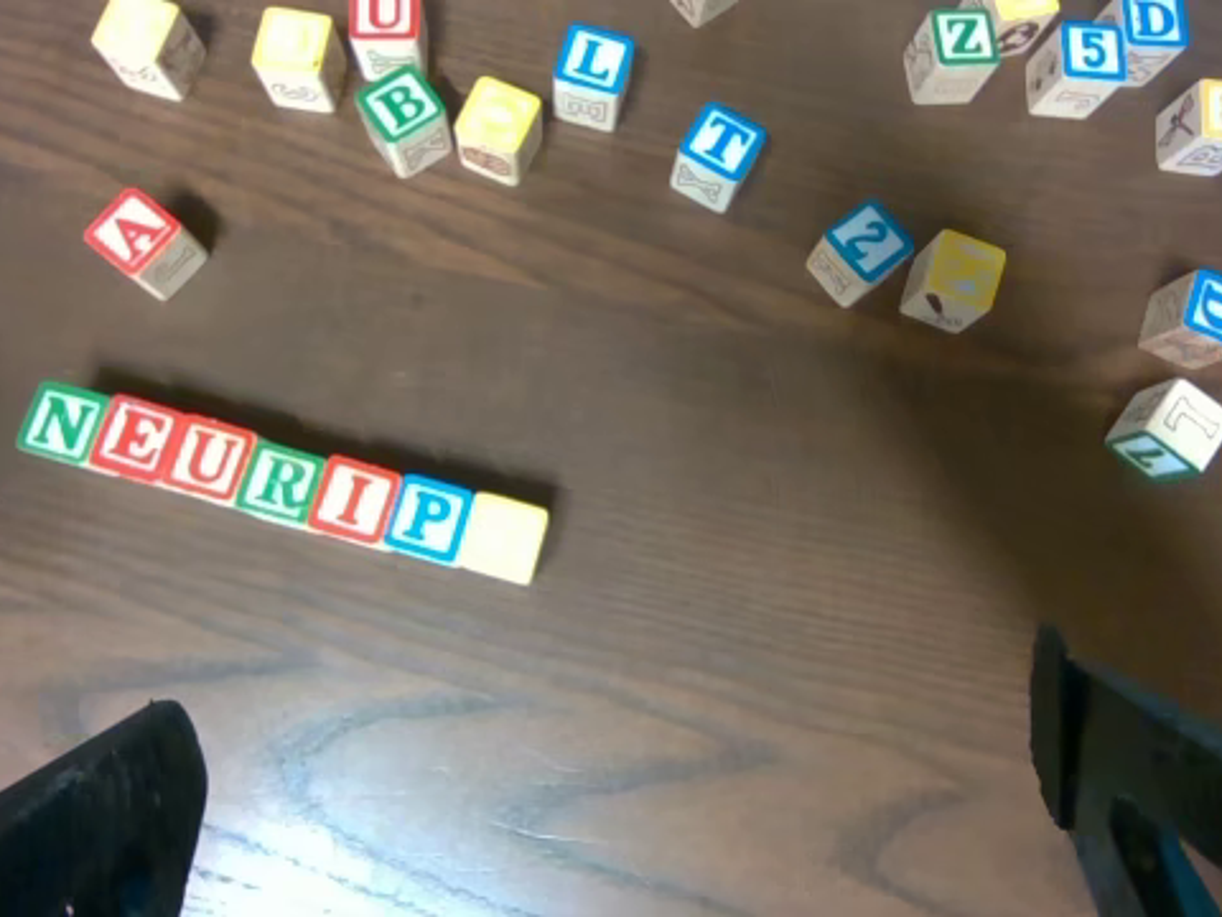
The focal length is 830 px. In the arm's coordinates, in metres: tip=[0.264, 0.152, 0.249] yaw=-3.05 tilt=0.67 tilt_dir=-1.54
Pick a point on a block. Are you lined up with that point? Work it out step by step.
Block: pixel (1172, 431)
Going straight down, the gripper lands at: (573, 685)
Error right in the picture ≈ 0.251 m
Error up in the picture ≈ 0.105 m
Picture right, in the arm's axes = (cos(yaw), sin(yaw)) = (cos(-3.05), sin(-3.05)) = (-0.996, -0.091)
Picture up, in the arm's axes = (-sin(yaw), cos(yaw)) = (0.091, -0.996)
Move = error right * picture right + error up * picture up = 0.251 * (-0.996, -0.091) + 0.105 * (0.091, -0.996) = (-0.240, -0.127) m
New position = tip + move = (0.264, 0.152) + (-0.240, -0.127) = (0.024, 0.025) m
Length of the move = sqrt((-0.240)^2 + (-0.127)^2) = 0.272 m
Lined up (within 0.02 m)? 0.272 >= 0.02, so no
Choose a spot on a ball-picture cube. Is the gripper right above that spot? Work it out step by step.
Ball-picture cube: pixel (866, 243)
Going straight down, the gripper lands at: (573, 685)
Error right in the picture ≈ 0.123 m
Error up in the picture ≈ 0.185 m
Picture right, in the arm's axes = (cos(yaw), sin(yaw)) = (cos(-3.05), sin(-3.05)) = (-0.996, -0.091)
Picture up, in the arm's axes = (-sin(yaw), cos(yaw)) = (0.091, -0.996)
Move = error right * picture right + error up * picture up = 0.123 * (-0.996, -0.091) + 0.185 * (0.091, -0.996) = (-0.106, -0.195) m
New position = tip + move = (0.264, 0.152) + (-0.106, -0.195) = (0.158, -0.043) m
Length of the move = sqrt((-0.106)^2 + (-0.195)^2) = 0.222 m
Lined up (within 0.02 m)? 0.222 >= 0.02, so no
